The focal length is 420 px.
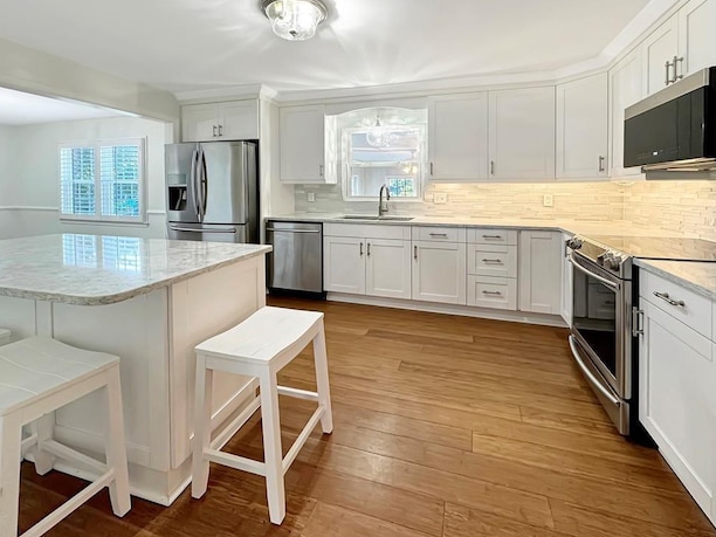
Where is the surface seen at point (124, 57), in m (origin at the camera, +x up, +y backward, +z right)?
(1.76, -3.46, -1.95)

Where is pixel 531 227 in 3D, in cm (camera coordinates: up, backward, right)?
(35, -360, 150)

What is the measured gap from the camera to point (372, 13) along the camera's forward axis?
2.62m

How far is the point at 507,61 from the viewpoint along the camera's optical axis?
348cm

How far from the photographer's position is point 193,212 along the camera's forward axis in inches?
179

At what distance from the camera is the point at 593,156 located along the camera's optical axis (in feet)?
11.8

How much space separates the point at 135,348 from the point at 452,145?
3.46 metres

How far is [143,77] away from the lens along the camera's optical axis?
4023 mm

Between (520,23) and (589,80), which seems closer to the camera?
(520,23)

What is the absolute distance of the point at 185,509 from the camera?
149 cm

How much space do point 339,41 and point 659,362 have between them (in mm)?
2807

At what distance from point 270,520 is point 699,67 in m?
2.84

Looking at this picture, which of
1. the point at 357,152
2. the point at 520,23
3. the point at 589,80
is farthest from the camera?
the point at 357,152

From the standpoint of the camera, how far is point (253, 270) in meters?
2.06

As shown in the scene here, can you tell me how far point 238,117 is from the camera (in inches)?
177

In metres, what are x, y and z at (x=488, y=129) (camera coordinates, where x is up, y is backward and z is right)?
(1.33, -3.98, 1.24)

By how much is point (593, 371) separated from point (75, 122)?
7.46 metres

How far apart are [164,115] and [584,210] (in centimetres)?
446

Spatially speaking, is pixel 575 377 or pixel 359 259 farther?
pixel 359 259

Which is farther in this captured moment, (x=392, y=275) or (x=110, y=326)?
(x=392, y=275)

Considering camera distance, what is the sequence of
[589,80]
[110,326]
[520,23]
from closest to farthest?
[110,326], [520,23], [589,80]

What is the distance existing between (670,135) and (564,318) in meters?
1.88

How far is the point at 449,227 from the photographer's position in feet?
12.8
